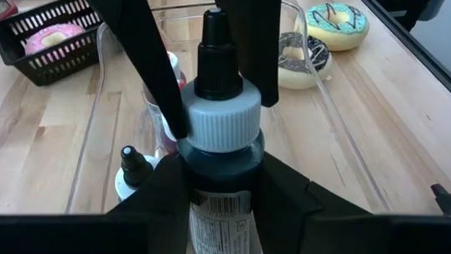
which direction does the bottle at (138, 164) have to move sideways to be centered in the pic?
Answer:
Right
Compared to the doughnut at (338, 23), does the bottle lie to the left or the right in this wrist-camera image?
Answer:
Left
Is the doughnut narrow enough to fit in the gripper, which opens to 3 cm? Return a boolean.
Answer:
False
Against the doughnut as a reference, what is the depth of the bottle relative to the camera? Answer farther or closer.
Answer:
Closer
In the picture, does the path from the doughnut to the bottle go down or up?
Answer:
Down
